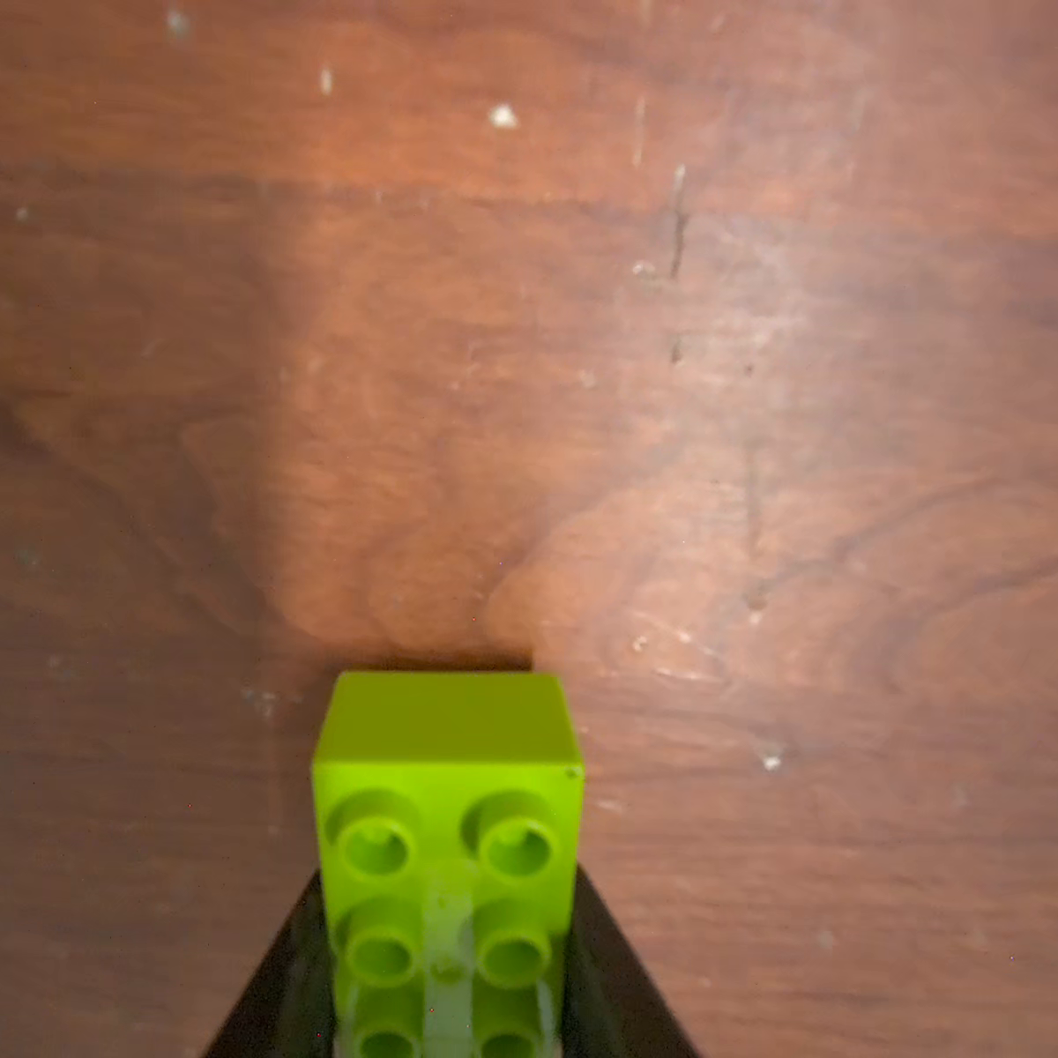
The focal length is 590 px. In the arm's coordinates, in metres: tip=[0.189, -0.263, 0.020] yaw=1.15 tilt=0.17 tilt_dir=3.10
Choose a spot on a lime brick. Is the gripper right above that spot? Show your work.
Lime brick: pixel (448, 805)
Where the gripper would land: (454, 881)
Error right in the picture ~ 0.001 m
Error up in the picture ~ 0.027 m
Picture right, in the arm's axes = (cos(yaw), sin(yaw)) = (cos(1.15), sin(1.15)) = (0.408, 0.913)
Picture up, in the arm's axes = (-sin(yaw), cos(yaw)) = (-0.913, 0.408)
Move = error right * picture right + error up * picture up = 0.001 * (0.408, 0.913) + 0.027 * (-0.913, 0.408) = (-0.024, 0.012) m
Goal = tip + move = (0.189, -0.263) + (-0.024, 0.012) = (0.165, -0.251) m
Length of the move = sqrt((-0.024)**2 + 0.012**2) = 0.027 m
Lined up (within 0.02 m)? 0.027 >= 0.02, so no
